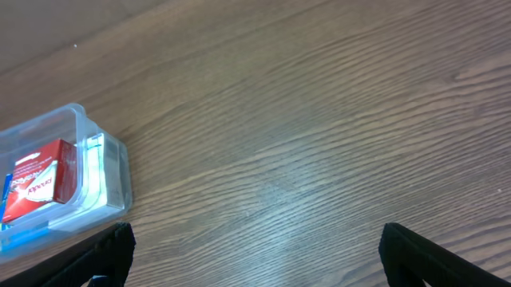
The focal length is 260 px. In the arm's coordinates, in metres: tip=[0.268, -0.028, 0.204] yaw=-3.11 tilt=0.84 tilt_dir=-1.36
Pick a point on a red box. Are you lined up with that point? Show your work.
Red box: at (43, 183)
Where the gripper would land if lowered straight down: (291, 246)
Offset right in the picture ≈ -0.281 m
Offset up in the picture ≈ 0.065 m
Picture right, in the arm's axes = (cos(yaw), sin(yaw)) = (cos(-3.11), sin(-3.11)) = (-1.000, -0.032)
Picture up, in the arm's axes = (-sin(yaw), cos(yaw)) = (0.032, -1.000)
Move = offset right × picture right + offset up × picture up = -0.281 × (-1.000, -0.032) + 0.065 × (0.032, -1.000) = (0.283, -0.056) m
Goal = tip + move = (0.268, -0.028) + (0.283, -0.056) = (0.551, -0.084) m
Length of the move = √(0.283² + (-0.056)²) = 0.288 m
Lined up (within 0.02 m)? 0.288 ≥ 0.02, so no
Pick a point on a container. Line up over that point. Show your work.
Container: at (98, 203)
Where the gripper would land if lowered straight down: (291, 246)
Offset right in the picture ≈ -0.225 m
Offset up in the picture ≈ 0.045 m
Picture right, in the arm's axes = (cos(yaw), sin(yaw)) = (cos(-3.11), sin(-3.11)) = (-1.000, -0.032)
Picture up, in the arm's axes = (-sin(yaw), cos(yaw)) = (0.032, -1.000)
Move = offset right × picture right + offset up × picture up = -0.225 × (-1.000, -0.032) + 0.045 × (0.032, -1.000) = (0.226, -0.038) m
Goal = tip + move = (0.268, -0.028) + (0.226, -0.038) = (0.494, -0.066) m
Length of the move = √(0.226² + (-0.038)²) = 0.229 m
Lined up before moving (within 0.02 m)? 0.229 ≥ 0.02, so no
